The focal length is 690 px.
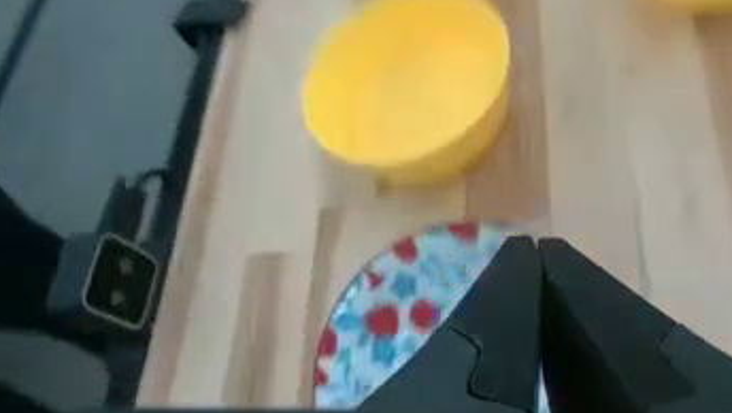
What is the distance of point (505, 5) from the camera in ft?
1.38

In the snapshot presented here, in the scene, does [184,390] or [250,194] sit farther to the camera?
[250,194]

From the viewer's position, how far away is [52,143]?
198.1 centimetres

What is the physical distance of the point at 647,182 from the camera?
13.14 inches

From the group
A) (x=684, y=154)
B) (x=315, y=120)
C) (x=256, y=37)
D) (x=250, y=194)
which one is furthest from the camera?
(x=256, y=37)

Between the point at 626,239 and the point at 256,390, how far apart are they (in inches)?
8.03

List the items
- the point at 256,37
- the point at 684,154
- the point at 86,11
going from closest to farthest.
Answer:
the point at 684,154, the point at 256,37, the point at 86,11

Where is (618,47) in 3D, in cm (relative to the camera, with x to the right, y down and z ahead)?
(14.4, -9.0, 37.4)

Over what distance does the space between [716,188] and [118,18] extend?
2.10m

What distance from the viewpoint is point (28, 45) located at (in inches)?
88.81

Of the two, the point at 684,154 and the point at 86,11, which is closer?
the point at 684,154

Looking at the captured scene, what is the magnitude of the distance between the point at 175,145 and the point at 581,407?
17.15 inches

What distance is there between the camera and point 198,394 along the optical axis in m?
0.39

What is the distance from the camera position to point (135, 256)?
0.41m

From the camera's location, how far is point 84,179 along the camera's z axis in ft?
6.10

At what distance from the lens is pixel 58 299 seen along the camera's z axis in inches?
15.18

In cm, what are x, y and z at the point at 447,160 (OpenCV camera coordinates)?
(4.3, -2.4, 35.5)

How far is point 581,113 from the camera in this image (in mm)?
366

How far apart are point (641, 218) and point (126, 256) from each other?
0.917 feet

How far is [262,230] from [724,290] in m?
0.25

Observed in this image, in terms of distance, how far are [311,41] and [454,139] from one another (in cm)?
17.8

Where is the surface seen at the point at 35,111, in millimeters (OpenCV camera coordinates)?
(-919, -273, 2080)

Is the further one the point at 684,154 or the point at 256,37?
the point at 256,37
